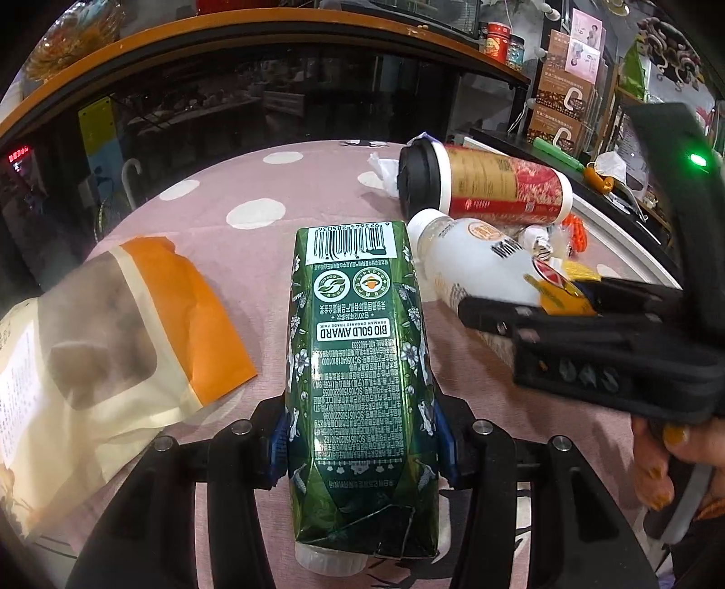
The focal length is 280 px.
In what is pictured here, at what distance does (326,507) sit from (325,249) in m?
0.095

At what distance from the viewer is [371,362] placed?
0.288 ft

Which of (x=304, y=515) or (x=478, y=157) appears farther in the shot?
(x=478, y=157)

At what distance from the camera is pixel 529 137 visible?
2.328 feet

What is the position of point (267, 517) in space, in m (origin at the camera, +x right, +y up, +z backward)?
(-0.054, -0.120, -0.115)

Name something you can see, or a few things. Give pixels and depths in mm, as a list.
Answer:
- green carton (363, 390): 84 mm

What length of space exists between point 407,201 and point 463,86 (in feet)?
3.944

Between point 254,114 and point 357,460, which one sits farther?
point 254,114

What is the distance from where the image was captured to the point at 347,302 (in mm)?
99

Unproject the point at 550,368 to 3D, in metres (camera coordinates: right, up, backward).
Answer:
(0.072, -0.025, -0.088)

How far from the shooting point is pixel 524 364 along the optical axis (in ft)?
0.309

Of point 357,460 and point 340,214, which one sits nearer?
point 357,460

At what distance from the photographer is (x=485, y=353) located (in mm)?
201

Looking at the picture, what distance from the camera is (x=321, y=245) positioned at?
11.4cm

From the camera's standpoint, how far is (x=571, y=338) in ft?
0.269

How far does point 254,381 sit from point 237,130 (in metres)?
1.299

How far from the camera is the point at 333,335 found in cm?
9.3

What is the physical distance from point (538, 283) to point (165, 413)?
0.748 feet
